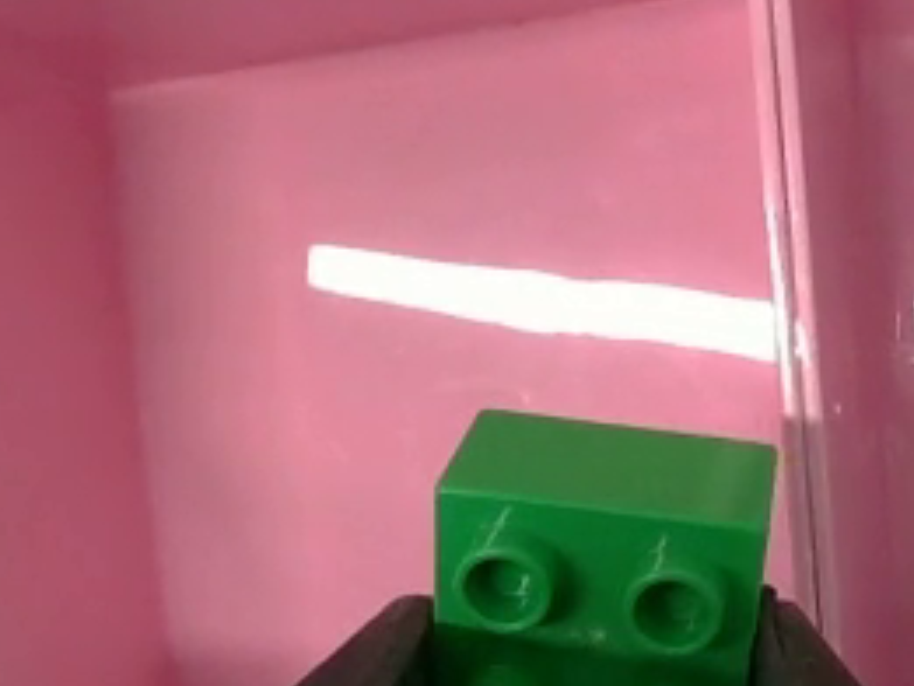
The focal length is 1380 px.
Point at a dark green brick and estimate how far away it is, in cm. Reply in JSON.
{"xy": [600, 596], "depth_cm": 12.8}
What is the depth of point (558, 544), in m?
0.127
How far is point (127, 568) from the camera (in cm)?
27.2
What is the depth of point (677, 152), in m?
0.246
